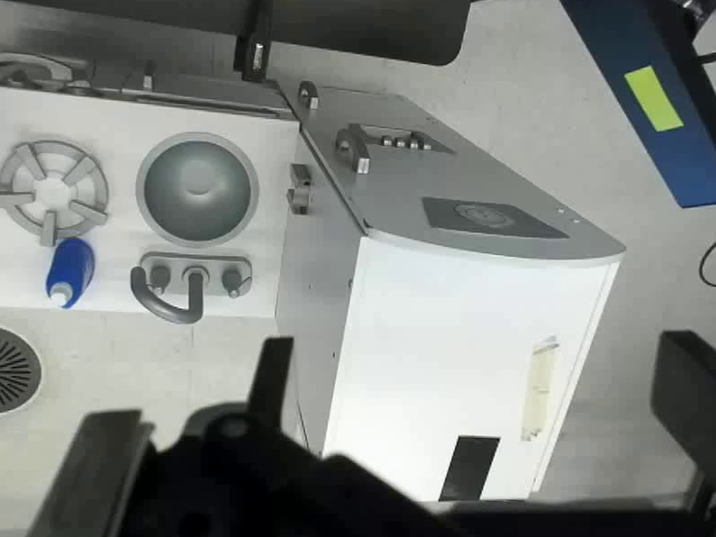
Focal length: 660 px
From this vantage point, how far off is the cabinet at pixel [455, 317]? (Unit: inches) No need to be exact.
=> 23
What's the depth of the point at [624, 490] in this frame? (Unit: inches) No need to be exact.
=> 81
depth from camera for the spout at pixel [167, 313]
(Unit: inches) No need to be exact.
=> 31
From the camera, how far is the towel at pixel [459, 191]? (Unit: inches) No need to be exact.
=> Not in the image.
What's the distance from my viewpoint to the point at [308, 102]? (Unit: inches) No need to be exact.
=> 38
